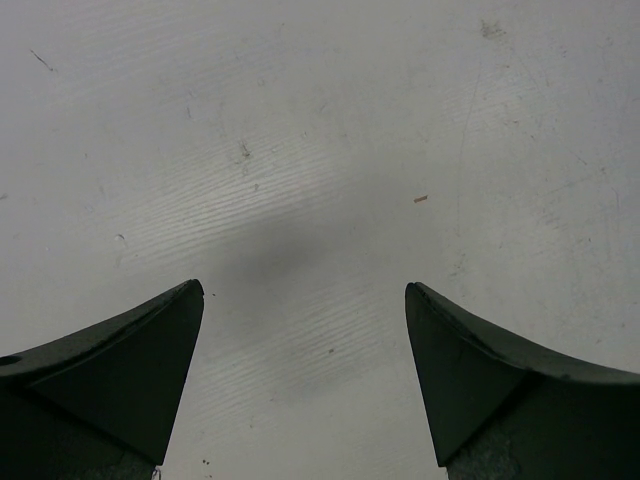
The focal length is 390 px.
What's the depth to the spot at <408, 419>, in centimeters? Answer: Approximately 27.8 cm
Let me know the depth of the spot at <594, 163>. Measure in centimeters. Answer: Approximately 28.8 cm
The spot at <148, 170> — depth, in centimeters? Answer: Approximately 24.6 cm
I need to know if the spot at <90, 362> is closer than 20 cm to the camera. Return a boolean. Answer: True
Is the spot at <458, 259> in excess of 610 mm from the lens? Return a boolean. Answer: False
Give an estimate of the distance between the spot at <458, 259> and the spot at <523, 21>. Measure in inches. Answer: Approximately 6.9 in
